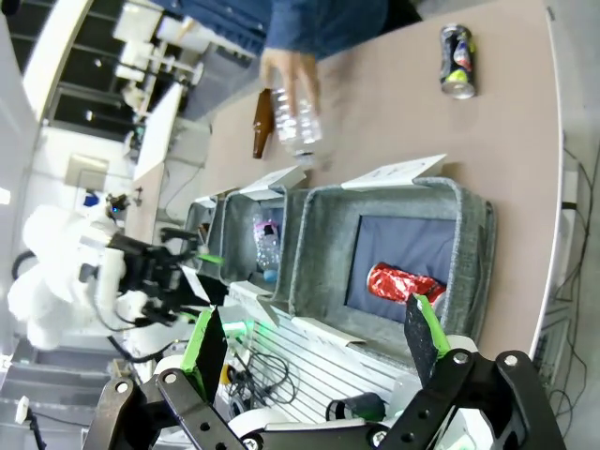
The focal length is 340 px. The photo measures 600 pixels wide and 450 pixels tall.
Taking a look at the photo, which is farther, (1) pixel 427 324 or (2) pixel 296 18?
(2) pixel 296 18

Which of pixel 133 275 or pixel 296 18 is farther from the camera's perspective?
pixel 296 18

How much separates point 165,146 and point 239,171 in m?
1.265

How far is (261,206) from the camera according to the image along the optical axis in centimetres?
84.5

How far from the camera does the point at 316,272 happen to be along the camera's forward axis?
579mm

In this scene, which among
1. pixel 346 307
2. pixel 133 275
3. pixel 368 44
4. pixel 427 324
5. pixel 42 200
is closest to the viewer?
pixel 427 324

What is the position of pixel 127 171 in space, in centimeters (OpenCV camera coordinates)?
(-293.3, -102.6, 525.4)

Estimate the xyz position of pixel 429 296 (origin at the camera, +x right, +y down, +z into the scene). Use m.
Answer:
(0.166, 0.084, 0.412)

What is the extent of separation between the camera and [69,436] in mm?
2602

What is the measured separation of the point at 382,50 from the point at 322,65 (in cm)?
19.5

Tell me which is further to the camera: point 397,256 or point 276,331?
point 276,331

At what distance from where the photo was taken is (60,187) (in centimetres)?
458.7

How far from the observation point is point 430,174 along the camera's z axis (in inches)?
16.22

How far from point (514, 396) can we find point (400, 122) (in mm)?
536

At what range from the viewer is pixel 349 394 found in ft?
2.399

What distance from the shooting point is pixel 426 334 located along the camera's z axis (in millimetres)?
119

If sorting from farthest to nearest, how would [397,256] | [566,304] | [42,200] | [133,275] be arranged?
[42,200] > [566,304] > [397,256] > [133,275]

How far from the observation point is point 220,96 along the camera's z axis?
12.290 feet

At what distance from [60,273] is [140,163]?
243.2 cm

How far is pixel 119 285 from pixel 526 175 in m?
0.575

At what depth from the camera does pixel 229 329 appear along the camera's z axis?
1080mm

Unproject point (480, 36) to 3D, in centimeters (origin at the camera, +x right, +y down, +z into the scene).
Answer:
(28.3, -30.7, 42.3)

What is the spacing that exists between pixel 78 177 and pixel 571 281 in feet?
20.029
